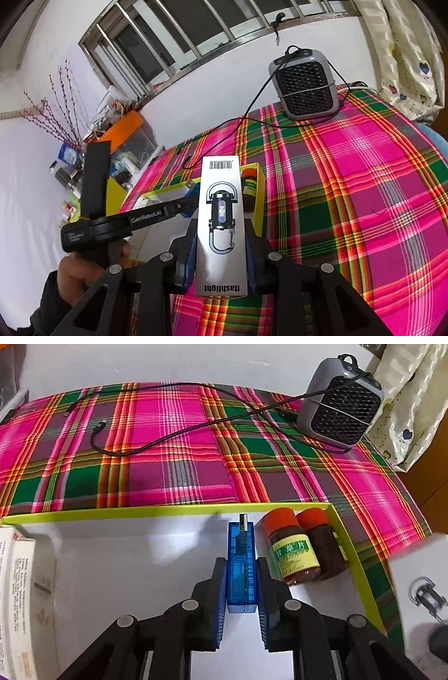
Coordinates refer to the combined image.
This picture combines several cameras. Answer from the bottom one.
**Question:** How wide is the blue USB module at (241,559), for grasping purposes, in inches?
**Answer:** Approx. 0.6 inches

